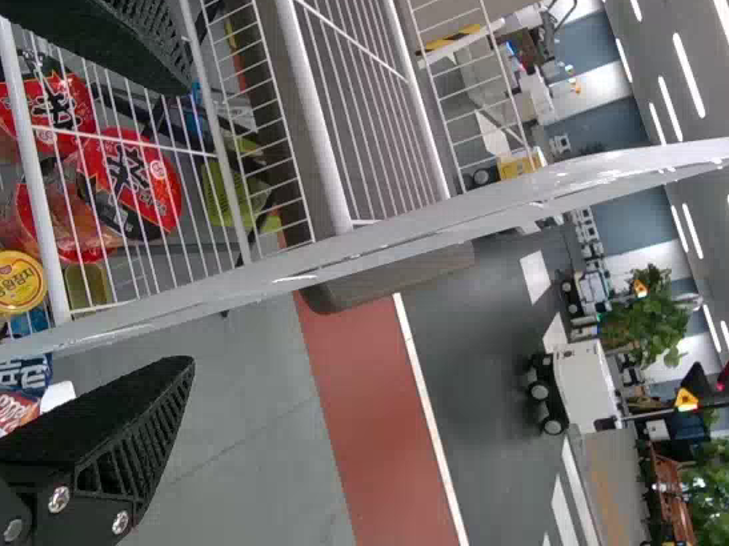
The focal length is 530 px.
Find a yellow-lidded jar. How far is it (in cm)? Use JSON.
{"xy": [8, 285], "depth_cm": 60.5}
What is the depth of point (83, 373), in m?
1.113
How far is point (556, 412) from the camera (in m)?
4.639
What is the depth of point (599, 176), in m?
0.289
